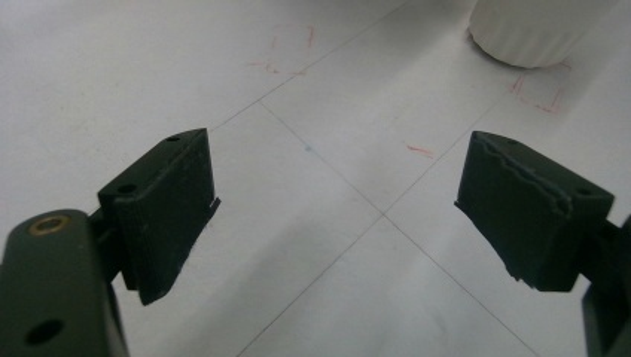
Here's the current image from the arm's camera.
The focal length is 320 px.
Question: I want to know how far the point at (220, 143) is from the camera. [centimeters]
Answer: 16.5

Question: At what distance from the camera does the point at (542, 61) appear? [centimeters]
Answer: 18.3

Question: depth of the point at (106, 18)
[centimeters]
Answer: 20.9

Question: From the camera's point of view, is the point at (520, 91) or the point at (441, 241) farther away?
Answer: point at (520, 91)

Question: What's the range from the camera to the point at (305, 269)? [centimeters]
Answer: 13.5

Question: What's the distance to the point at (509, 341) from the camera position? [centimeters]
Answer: 12.4

